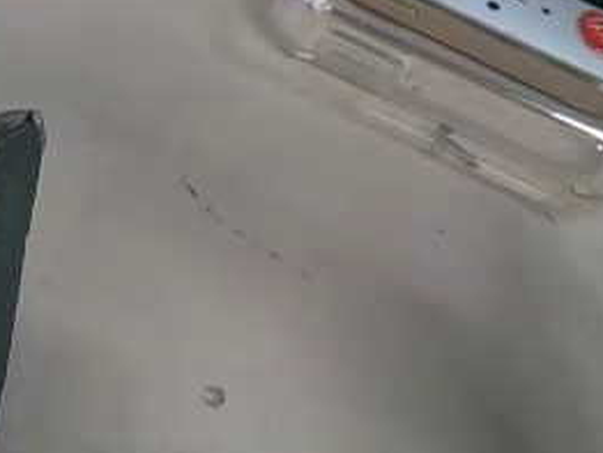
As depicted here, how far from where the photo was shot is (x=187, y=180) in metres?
0.12

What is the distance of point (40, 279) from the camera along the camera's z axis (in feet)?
0.34

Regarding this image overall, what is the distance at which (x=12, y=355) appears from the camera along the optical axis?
9.8 centimetres

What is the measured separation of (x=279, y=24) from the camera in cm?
13.8

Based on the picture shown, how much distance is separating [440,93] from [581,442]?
5.3 cm

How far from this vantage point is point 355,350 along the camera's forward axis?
10.8cm

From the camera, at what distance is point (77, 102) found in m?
0.12

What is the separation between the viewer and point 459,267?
0.390ft

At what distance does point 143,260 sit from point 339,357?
0.083 feet

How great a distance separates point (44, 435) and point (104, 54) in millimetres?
55

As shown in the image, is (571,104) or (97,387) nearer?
(97,387)

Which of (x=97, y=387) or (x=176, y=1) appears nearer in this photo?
(x=97, y=387)

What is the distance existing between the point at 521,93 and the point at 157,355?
66 mm

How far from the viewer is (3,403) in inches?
3.73

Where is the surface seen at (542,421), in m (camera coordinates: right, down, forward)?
(0.027, 0.022, 0.107)

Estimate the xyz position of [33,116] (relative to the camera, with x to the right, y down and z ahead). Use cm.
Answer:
(-2.8, -1.1, 9.3)

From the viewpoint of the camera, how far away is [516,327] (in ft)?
0.38

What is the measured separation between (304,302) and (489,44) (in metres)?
0.05

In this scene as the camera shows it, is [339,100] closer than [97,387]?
No

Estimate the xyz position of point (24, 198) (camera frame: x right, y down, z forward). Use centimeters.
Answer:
(-2.8, -0.3, 9.1)
